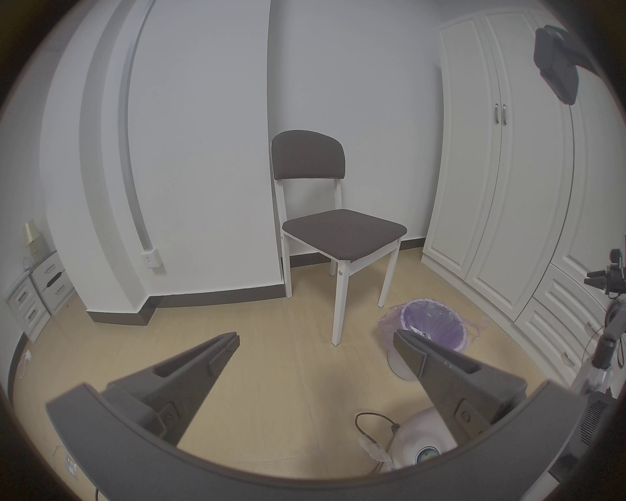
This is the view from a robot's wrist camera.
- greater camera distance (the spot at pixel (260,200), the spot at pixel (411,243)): spot at pixel (411,243)
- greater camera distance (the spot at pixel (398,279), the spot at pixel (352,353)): spot at pixel (398,279)
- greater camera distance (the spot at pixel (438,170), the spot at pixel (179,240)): spot at pixel (438,170)
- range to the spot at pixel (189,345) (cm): 59
